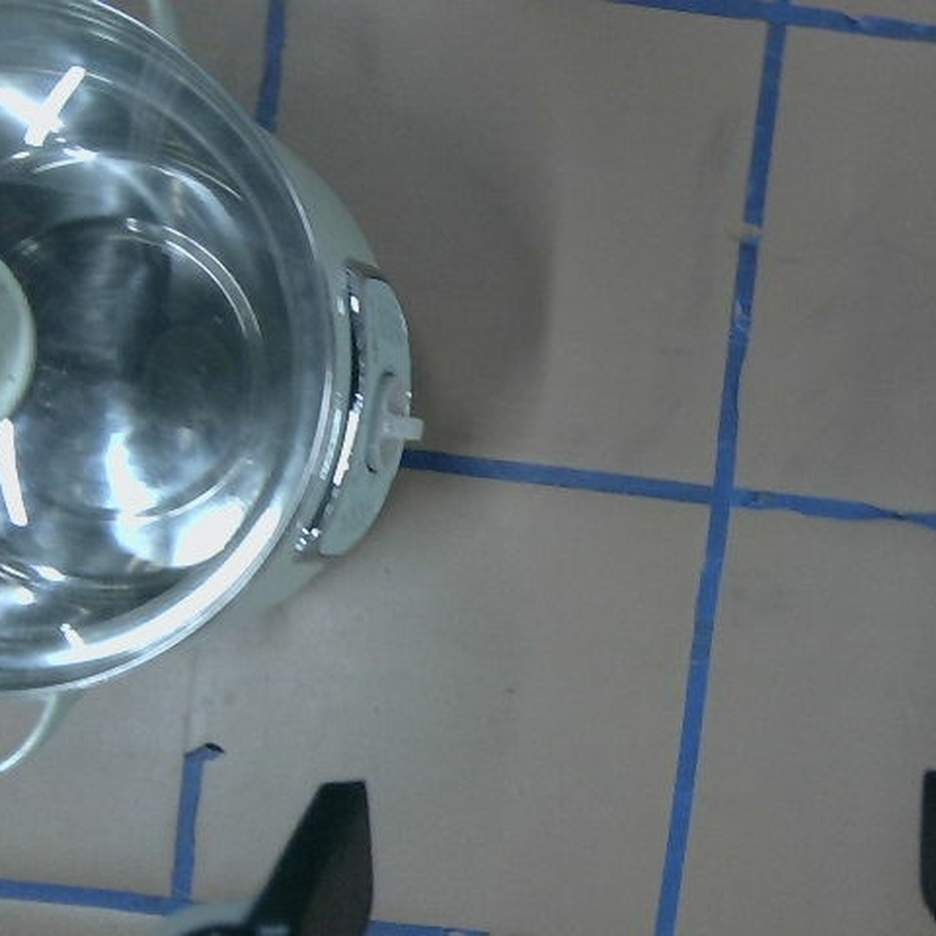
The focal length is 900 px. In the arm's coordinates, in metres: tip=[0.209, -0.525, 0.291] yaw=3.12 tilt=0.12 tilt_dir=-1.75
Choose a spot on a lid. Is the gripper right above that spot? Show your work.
Lid: pixel (139, 451)
Where the gripper would land: (588, 599)
Gap right in the image ≈ -0.198 m
Gap up in the image ≈ 0.075 m
Image right, in the arm's axes = (cos(yaw), sin(yaw)) = (cos(3.12), sin(3.12)) = (-1.000, 0.022)
Image up, in the arm's axes = (-sin(yaw), cos(yaw)) = (-0.022, -1.000)
Move = gap right · image right + gap up · image up = -0.198 · (-1.000, 0.022) + 0.075 · (-0.022, -1.000) = (0.196, -0.079) m
Goal = tip + move = (0.209, -0.525) + (0.196, -0.079) = (0.405, -0.604) m
Distance to move = √(0.196² + (-0.079)²) = 0.211 m
Lined up (within 0.02 m)? 0.211 ≥ 0.02, so no
